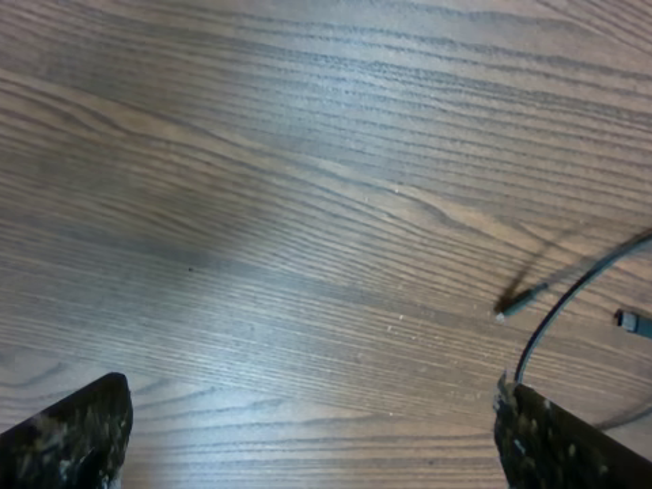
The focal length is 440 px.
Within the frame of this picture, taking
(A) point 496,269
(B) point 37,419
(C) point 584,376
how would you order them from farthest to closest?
(C) point 584,376 → (A) point 496,269 → (B) point 37,419

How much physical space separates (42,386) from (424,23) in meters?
0.32

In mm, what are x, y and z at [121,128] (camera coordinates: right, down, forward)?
(-109, -62, 234)

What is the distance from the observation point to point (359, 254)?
0.28 m

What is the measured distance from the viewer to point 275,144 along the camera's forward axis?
0.25 metres

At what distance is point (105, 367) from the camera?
275 millimetres

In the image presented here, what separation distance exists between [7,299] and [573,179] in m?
0.36

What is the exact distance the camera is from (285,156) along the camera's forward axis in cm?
25.4

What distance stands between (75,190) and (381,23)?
0.19m

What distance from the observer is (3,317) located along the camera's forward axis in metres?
0.25

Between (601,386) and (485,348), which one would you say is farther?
(601,386)

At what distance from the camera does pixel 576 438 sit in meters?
0.07

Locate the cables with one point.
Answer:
(587,276)

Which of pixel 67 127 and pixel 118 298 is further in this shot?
pixel 118 298

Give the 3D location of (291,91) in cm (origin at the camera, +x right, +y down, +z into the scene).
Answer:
(-1.9, -8.4, 24.3)

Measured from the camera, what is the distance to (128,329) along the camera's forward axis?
27.0 centimetres

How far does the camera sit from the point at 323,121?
0.25 meters

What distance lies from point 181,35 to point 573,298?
0.31m
